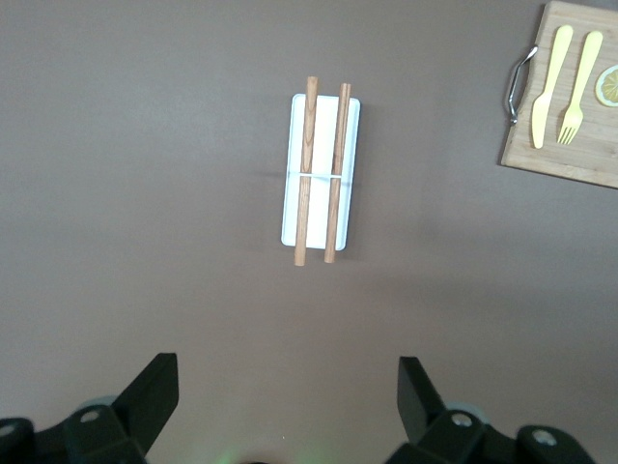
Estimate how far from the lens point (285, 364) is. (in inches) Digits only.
26.1
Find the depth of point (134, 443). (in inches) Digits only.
3.5
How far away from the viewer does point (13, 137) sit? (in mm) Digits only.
612
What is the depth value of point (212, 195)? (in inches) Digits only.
24.3
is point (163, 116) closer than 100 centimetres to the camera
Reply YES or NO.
YES
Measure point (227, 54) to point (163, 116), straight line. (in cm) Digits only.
14.1
